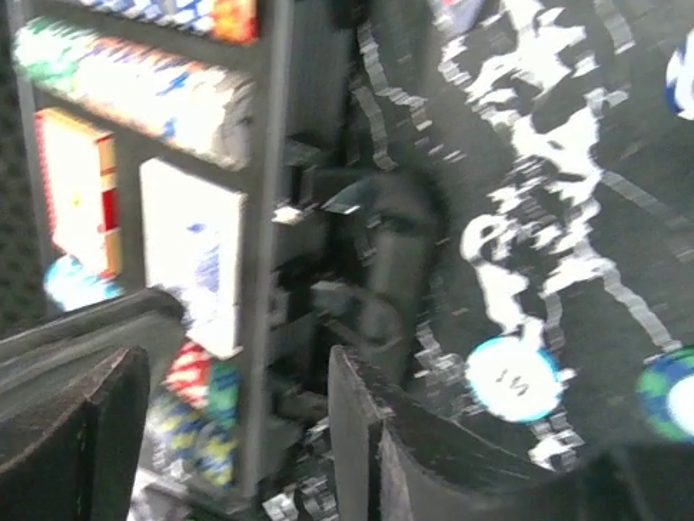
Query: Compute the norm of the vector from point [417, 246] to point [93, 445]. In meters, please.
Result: roughly 0.195 meters
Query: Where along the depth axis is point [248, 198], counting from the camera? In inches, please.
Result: roughly 10.9 inches
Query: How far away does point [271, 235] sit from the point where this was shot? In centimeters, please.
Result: roughly 27.6 centimeters
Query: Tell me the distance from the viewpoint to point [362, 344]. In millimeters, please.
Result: roughly 299 millimeters
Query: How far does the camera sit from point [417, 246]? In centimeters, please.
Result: roughly 27.4 centimeters
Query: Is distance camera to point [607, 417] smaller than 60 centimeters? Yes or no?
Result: yes
